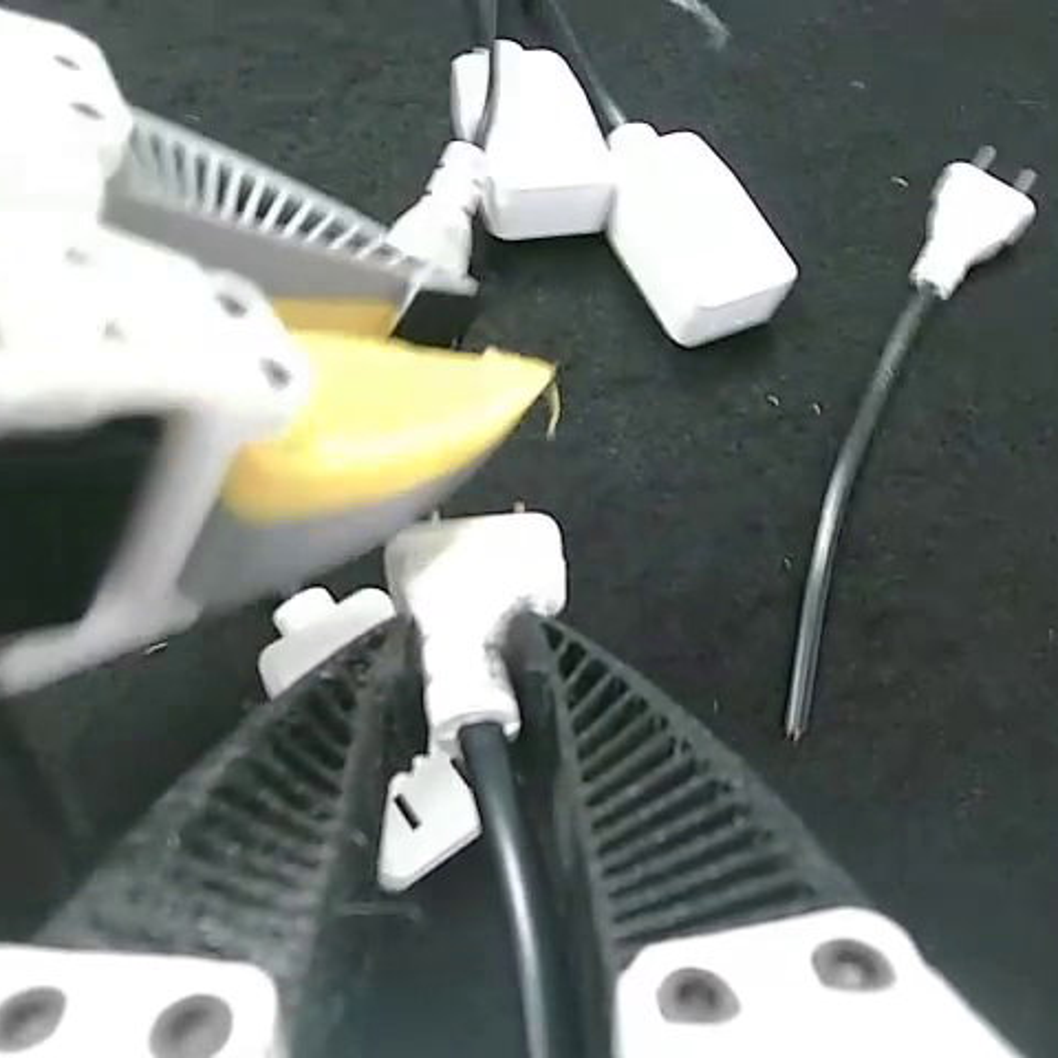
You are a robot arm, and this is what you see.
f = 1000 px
Operator: Would you say the white plug at 699,252 is wider than 0.05 m? (Y/N)
Robot: N
Operator: Please report the distance between the lens and the white plug at 699,252.
Robot: approx. 0.232 m
Operator: What's the physical length of the white plug at 699,252?
Robot: approx. 0.060 m
